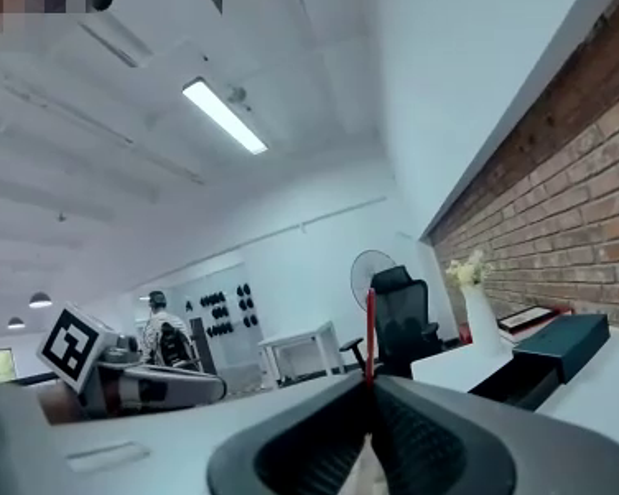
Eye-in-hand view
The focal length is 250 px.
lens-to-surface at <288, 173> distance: 3.7m
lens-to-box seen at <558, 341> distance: 0.4m
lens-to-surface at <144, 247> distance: 4.6m
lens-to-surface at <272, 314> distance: 3.6m
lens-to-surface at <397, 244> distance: 3.1m
